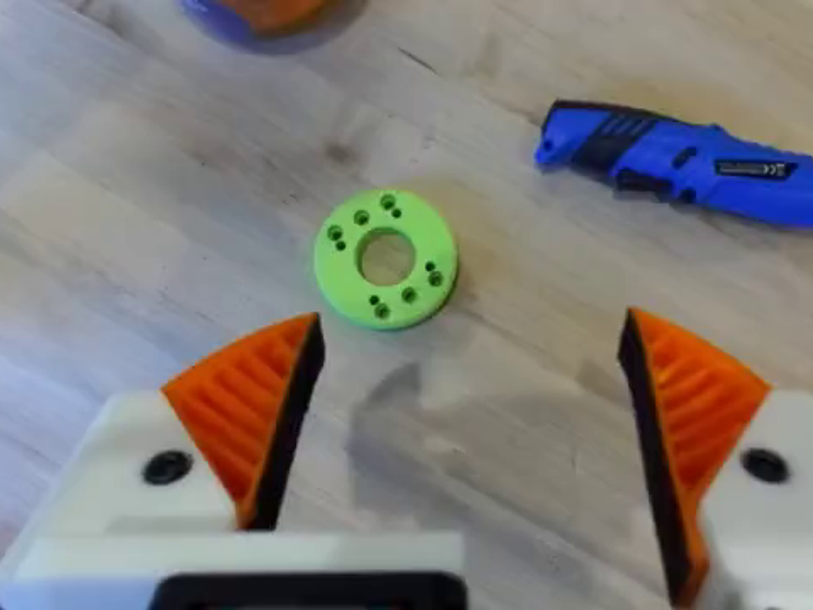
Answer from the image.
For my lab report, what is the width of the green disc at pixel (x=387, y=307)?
About 8.6 centimeters, judging by the image.
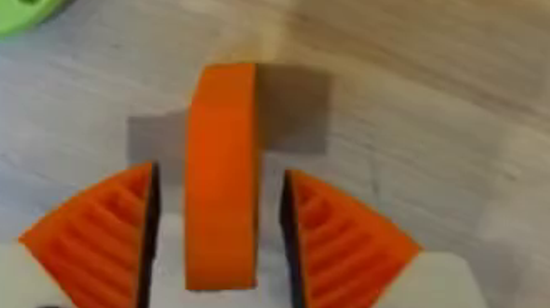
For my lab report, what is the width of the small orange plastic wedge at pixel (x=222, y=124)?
About 2.3 centimeters, judging by the image.
